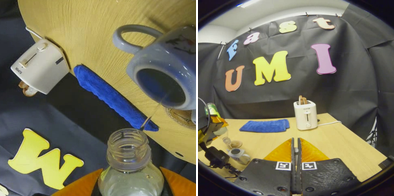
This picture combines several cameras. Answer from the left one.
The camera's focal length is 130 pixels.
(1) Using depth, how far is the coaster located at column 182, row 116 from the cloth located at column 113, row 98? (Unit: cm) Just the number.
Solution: 20.6
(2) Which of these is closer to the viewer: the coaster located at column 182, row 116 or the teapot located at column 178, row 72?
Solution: teapot
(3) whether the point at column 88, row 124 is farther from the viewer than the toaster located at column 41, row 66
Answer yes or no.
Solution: Yes.
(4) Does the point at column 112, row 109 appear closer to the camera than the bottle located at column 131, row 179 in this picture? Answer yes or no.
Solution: No.
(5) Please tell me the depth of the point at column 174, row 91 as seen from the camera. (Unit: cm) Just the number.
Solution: 8.4
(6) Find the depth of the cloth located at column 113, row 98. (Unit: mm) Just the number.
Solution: 374
